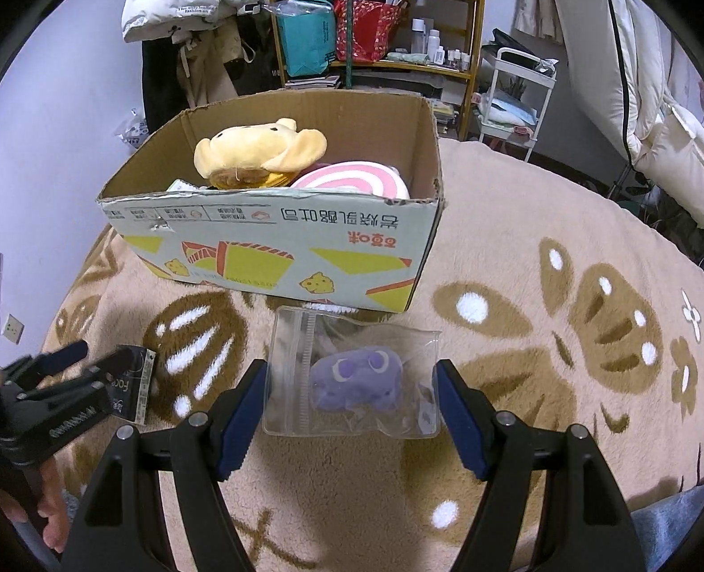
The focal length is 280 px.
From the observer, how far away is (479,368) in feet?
0.595

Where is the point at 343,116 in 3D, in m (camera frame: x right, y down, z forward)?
(-0.007, -0.149, 0.208)

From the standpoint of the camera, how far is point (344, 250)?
0.148 meters

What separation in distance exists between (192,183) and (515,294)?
350mm

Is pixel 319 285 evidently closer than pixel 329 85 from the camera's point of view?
Yes

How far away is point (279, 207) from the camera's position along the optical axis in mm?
124

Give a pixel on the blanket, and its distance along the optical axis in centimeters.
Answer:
(532, 264), 23.0 centimeters

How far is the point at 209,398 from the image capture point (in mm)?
176

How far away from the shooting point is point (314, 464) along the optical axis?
0.151 m

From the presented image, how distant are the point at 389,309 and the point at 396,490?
130 millimetres

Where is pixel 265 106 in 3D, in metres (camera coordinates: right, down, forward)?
(-0.079, -0.165, 0.204)

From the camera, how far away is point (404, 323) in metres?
0.203

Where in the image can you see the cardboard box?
(282, 246)

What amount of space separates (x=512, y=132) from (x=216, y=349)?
0.929m

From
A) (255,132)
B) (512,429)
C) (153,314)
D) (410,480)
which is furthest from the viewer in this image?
(153,314)

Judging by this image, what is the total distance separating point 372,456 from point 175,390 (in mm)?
159

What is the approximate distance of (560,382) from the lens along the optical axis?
167 millimetres

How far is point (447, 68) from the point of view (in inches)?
26.83

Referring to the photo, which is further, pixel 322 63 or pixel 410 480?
pixel 322 63
